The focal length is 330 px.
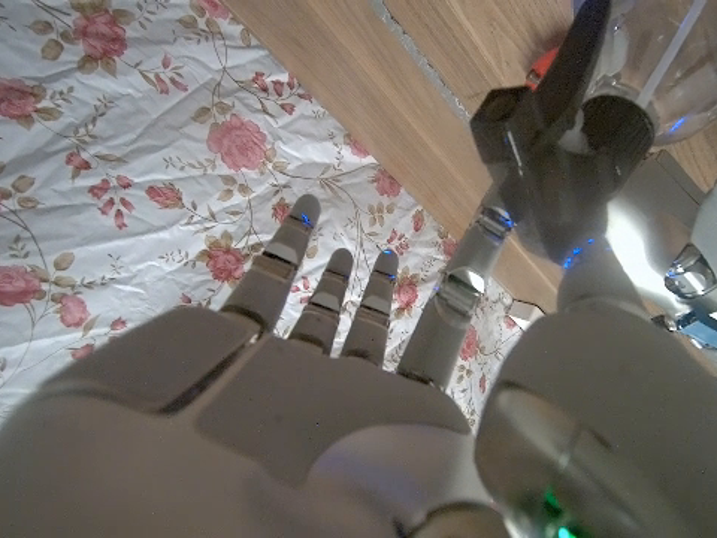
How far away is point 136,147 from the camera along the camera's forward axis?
50.5 cm

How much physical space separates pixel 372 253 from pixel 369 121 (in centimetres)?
21.3

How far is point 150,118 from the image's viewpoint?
1.668 ft

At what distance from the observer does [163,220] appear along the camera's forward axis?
0.523 m

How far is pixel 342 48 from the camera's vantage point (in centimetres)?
44.5

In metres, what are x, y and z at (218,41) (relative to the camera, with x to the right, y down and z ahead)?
(-0.202, -0.311, 0.535)

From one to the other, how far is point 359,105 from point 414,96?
0.395 feet

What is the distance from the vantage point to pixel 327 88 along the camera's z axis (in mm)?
543

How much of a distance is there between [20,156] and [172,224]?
166mm

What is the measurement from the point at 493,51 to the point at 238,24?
16.11 inches

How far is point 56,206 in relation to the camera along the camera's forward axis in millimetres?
475

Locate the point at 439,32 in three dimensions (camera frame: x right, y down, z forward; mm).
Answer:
(84, -219, 336)

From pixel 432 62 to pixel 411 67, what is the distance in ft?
0.106

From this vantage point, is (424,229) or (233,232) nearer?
(233,232)

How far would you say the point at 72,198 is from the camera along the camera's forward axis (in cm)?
48.1

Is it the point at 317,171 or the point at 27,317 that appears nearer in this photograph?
the point at 27,317

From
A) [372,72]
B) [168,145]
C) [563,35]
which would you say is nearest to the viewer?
[563,35]

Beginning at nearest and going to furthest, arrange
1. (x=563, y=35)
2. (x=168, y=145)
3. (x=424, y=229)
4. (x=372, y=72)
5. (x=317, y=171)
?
(x=563, y=35) < (x=372, y=72) < (x=168, y=145) < (x=317, y=171) < (x=424, y=229)

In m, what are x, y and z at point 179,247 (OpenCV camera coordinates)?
(-0.262, -0.029, 0.537)

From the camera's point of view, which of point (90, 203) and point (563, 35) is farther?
point (90, 203)

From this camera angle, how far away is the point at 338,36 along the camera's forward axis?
43.3 cm

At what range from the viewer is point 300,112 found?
23.07 inches

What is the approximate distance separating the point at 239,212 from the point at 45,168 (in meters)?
0.223
